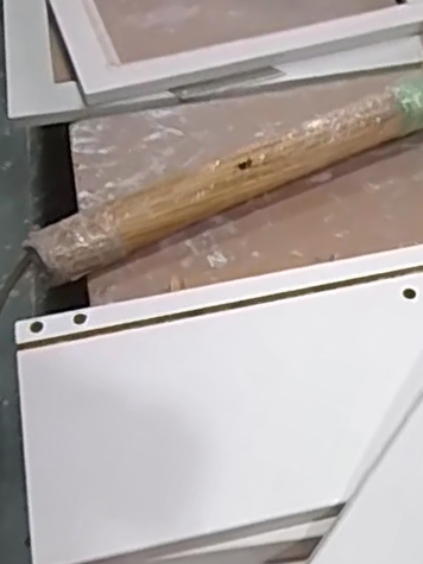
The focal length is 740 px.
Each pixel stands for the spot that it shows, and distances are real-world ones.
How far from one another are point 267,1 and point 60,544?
626mm

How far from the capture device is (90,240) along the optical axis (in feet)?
1.724

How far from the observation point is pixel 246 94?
2.172 feet

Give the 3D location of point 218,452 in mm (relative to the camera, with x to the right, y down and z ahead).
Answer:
(3, 73, 314)

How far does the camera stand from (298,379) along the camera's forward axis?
13.07 inches

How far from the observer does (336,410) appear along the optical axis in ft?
1.046

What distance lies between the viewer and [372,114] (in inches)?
22.45

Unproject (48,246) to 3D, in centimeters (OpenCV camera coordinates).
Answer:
(-11.2, -2.4, 51.8)

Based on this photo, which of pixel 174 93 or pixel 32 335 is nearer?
pixel 32 335

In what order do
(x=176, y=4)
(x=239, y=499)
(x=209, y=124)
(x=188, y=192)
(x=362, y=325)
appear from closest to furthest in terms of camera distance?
1. (x=239, y=499)
2. (x=362, y=325)
3. (x=188, y=192)
4. (x=209, y=124)
5. (x=176, y=4)

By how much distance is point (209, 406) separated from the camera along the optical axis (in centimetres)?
33.0

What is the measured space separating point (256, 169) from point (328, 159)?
0.192ft

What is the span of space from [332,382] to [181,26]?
512mm

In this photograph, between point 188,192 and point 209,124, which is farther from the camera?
point 209,124

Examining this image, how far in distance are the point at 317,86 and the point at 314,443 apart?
1.440 ft

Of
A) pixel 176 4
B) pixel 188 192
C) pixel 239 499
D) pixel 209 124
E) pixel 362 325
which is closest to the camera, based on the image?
pixel 239 499

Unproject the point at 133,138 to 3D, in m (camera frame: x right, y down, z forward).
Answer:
(-0.064, -0.119, 0.631)

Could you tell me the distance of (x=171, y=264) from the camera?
0.548m

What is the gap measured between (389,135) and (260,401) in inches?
12.80

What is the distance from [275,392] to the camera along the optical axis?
0.329m

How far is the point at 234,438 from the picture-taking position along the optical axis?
1.041ft

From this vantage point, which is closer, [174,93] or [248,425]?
[248,425]

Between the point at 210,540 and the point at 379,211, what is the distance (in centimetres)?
35.0
